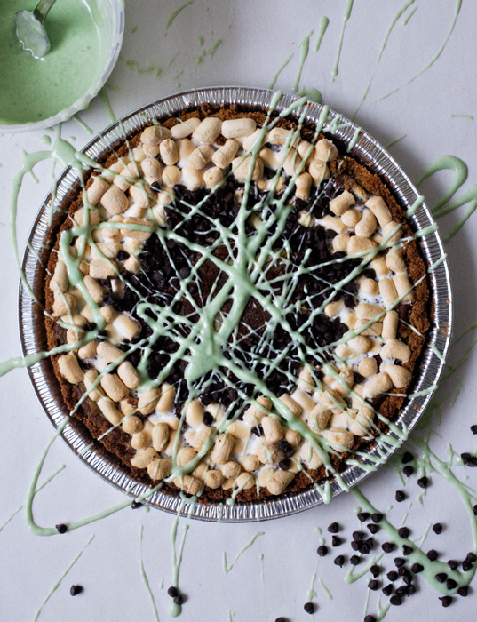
Going straight from the aluminum pie pan @ (427, 356) to the chocolate chip cookie pie @ (234, 305) covers 4.3 inches.
The width across the chocolate chip cookie pie works out to 8.4 inches.
The aluminum pie pan is roughly 9.2 inches across.
